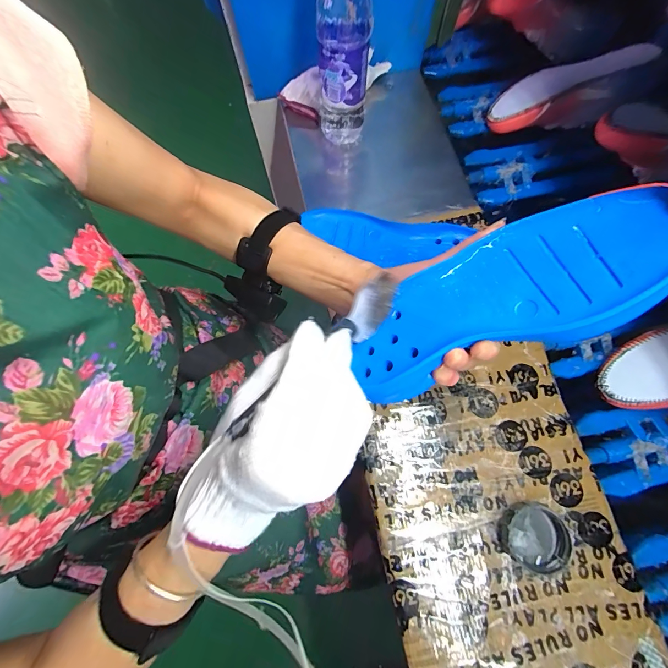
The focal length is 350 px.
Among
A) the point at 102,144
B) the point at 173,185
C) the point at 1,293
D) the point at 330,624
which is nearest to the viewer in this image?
the point at 1,293

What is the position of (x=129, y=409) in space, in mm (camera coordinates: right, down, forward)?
(-133, 49, 224)

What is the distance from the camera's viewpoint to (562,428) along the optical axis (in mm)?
388

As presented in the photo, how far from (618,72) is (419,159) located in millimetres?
290

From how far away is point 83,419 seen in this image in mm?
198

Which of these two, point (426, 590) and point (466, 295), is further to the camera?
point (426, 590)

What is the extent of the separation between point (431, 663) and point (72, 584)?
1.229 feet

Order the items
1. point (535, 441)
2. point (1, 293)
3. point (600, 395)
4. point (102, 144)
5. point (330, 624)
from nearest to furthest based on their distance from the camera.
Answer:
point (1, 293) < point (102, 144) < point (535, 441) < point (600, 395) < point (330, 624)

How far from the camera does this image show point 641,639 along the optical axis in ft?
1.085

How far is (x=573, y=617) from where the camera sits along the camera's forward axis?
33.8cm

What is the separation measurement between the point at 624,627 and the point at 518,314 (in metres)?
0.347

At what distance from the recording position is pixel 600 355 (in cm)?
45.4

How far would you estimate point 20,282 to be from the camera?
0.165 m

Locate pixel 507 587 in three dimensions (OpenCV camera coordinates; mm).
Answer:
(173, 254, 346)

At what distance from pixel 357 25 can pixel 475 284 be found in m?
0.357

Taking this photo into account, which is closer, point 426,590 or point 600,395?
point 426,590

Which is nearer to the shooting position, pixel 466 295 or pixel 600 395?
pixel 466 295

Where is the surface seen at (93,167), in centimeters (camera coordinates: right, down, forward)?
(-16.9, -11.7, 24.3)

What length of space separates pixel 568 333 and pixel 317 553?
426mm

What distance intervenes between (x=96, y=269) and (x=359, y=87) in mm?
418

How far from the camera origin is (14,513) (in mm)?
175

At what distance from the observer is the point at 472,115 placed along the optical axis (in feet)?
1.883

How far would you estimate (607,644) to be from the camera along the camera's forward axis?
0.331 m
